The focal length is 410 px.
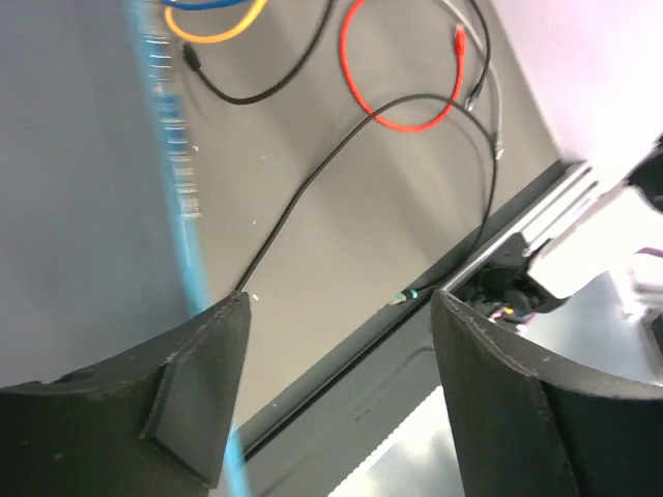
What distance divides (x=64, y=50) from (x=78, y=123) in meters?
0.028

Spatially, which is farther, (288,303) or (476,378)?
(288,303)

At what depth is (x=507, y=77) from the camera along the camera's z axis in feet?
2.123

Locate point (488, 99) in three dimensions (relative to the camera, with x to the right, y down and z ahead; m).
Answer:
(0.238, -0.234, 0.631)

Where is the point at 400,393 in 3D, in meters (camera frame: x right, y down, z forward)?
(0.090, 0.206, 0.575)

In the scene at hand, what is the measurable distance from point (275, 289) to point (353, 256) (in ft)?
0.376

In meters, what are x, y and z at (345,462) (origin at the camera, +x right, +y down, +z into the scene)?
(0.012, 0.287, 0.542)

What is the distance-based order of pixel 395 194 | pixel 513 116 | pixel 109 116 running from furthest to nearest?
pixel 513 116, pixel 395 194, pixel 109 116

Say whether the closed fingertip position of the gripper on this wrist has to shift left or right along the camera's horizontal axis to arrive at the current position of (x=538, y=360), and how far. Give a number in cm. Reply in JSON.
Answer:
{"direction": "right", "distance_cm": 4.1}

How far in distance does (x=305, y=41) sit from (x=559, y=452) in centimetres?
54.0

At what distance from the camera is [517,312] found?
532 mm

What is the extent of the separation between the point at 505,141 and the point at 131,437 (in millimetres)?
689

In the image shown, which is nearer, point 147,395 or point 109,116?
point 147,395

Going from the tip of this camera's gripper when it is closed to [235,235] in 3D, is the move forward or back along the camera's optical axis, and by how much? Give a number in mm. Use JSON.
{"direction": "forward", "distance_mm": 331}

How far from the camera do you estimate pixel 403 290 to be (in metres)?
0.578

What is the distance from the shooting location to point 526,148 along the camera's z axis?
2.197 ft

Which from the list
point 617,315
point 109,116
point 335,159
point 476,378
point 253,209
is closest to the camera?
point 476,378

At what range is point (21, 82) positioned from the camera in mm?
147

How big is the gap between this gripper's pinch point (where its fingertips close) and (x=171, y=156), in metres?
0.094

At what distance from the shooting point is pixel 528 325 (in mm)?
673

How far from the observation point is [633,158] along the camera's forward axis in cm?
66.0

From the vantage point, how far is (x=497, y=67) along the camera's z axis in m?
0.638

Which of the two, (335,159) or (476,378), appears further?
(335,159)

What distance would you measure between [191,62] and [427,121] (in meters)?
0.325

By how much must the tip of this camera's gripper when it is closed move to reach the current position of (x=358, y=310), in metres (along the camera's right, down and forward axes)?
(0.029, 0.064, 0.401)

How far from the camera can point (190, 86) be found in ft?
1.497

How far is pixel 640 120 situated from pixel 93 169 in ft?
2.434
